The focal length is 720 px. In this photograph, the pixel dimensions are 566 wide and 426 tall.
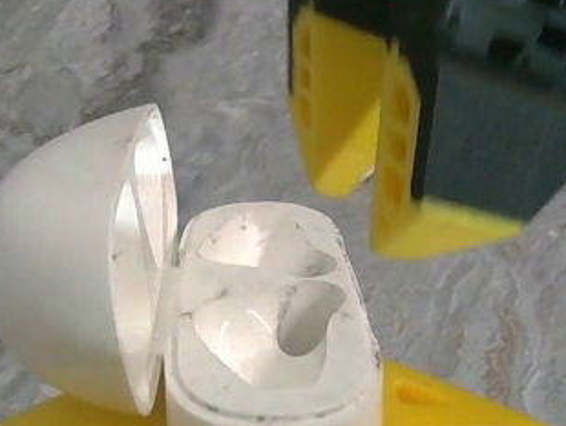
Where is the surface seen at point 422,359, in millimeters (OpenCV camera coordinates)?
(62, 65, 333)

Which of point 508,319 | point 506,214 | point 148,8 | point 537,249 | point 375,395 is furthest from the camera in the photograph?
point 148,8

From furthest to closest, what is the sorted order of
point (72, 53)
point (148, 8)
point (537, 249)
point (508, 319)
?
point (148, 8) > point (72, 53) > point (537, 249) > point (508, 319)

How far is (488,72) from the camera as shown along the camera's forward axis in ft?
0.498

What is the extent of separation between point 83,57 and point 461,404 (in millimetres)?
413

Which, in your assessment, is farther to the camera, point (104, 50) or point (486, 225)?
point (104, 50)

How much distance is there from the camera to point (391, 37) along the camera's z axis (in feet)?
0.532

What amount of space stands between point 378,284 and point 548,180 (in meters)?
0.196

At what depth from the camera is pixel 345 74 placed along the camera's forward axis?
195 millimetres

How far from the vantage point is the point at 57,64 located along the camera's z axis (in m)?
0.432

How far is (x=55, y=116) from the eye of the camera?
402 millimetres

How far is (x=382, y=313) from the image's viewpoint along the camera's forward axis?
34.7cm

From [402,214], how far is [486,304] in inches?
8.27

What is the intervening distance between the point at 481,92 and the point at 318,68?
0.056 m

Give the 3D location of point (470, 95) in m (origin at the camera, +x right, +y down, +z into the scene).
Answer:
(0.039, -0.025, 0.151)

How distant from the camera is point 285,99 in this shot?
1.454ft

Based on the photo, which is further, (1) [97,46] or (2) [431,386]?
(1) [97,46]

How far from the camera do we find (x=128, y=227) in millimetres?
60

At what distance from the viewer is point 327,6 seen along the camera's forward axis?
0.191 m

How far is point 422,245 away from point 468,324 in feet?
0.627

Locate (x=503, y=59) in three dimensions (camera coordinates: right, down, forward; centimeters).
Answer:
(4.8, -3.4, 15.7)
